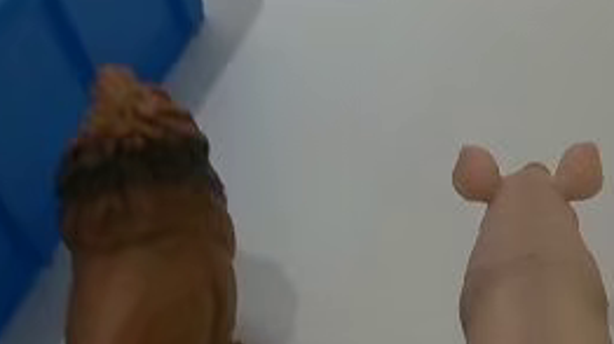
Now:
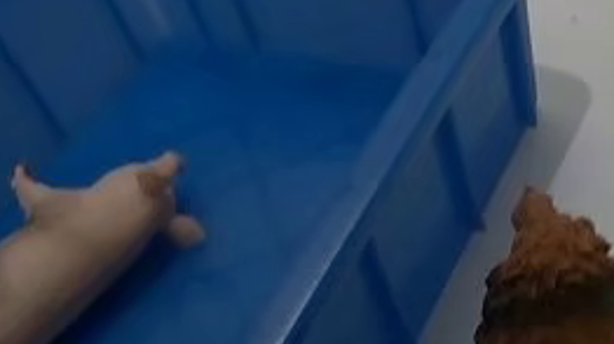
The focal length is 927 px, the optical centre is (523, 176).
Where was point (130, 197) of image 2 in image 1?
out of view
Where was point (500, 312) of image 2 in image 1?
[67, 186]
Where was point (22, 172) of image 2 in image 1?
out of view
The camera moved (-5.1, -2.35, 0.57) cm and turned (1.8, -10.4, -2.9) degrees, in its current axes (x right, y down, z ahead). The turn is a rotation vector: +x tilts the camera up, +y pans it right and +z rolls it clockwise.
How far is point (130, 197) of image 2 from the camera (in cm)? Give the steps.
Same point in image 1: out of view, so can't triangulate
Estimated depth ≈ 26.9 cm
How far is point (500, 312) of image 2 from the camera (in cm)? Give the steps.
Same point in image 1: (67, 186)
Lens distortion: small
Without the rotation = (67, 186) rotated by (-1.8, 10.4, 2.9) degrees = (260, 196)
Disparity in x = 260 − 500 = -240 px
Pixels from centre = 260 − 523 = -263 px
Depth = (focal length × move right − pixels from centre × move ahead) ÷ disparity = (927 × (-5.1) − (-263) × 0.57) ÷ (-240) = (-4727.7 − (-149.91)) ÷ (-240) = -4577.79 ÷ (-240) = 19.1 cm
